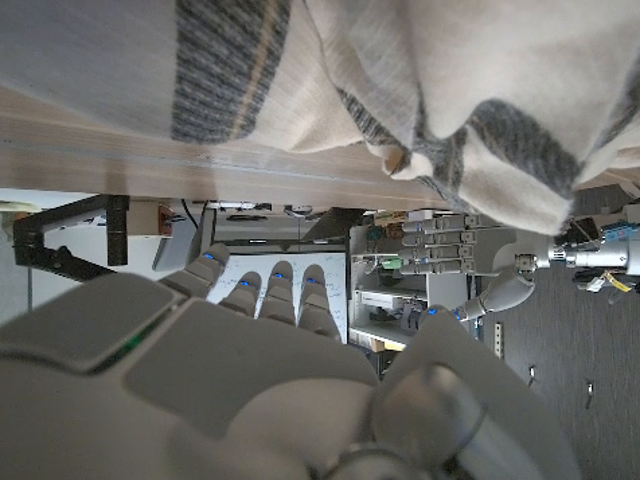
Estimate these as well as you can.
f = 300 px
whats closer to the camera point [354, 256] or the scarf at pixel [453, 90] It's the scarf at pixel [453, 90].
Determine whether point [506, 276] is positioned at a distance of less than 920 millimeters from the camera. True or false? true
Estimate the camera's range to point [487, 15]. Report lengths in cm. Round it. The depth is 6 centimeters.
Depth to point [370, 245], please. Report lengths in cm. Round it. Looks like 258 centimeters.
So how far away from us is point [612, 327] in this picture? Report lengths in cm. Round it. Its depth is about 144 centimeters.
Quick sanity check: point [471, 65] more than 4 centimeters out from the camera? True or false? true
